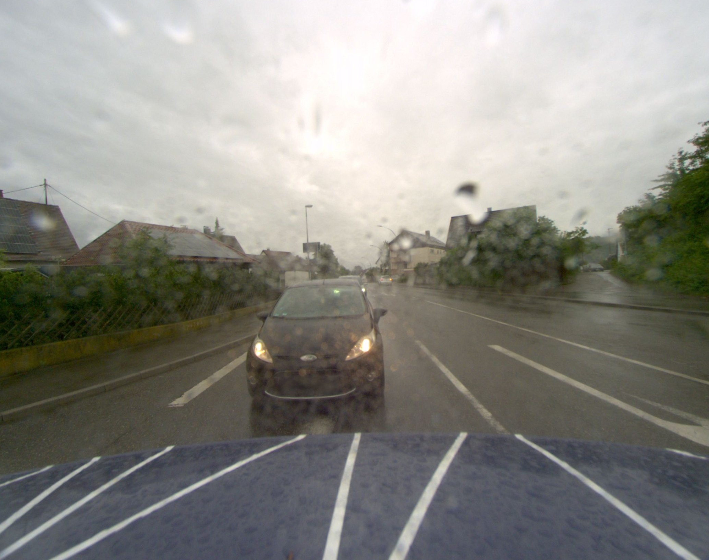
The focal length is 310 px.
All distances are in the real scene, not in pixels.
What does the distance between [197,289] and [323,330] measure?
7.10 meters

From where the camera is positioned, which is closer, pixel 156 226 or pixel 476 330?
pixel 476 330

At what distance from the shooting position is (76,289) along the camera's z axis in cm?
621

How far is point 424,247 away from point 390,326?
60.2m

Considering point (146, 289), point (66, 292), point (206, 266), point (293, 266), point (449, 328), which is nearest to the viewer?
point (66, 292)

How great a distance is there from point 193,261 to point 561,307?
58.3 ft

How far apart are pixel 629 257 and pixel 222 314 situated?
28.1m

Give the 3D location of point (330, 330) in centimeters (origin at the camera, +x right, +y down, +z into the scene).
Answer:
(-31, 65, 410)

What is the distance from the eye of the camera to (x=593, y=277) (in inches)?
944

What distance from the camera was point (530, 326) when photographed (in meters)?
8.92

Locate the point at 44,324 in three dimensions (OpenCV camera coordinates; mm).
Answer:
(-5820, 833, 5972)

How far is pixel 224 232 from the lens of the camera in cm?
4510

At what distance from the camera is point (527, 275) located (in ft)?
68.5

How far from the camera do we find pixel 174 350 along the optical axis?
718 cm

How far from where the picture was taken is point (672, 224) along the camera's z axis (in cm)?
2124

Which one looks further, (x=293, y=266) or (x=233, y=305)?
(x=293, y=266)

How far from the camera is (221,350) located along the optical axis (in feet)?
23.1

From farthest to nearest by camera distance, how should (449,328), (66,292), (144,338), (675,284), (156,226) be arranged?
(156,226) > (675,284) > (449,328) > (144,338) > (66,292)

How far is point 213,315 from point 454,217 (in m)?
38.4

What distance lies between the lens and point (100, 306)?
6.63 meters

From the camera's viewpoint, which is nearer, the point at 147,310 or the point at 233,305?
the point at 147,310

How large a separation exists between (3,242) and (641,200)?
1794 inches

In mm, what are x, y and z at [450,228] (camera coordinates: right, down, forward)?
(12751, -6808, 41200)
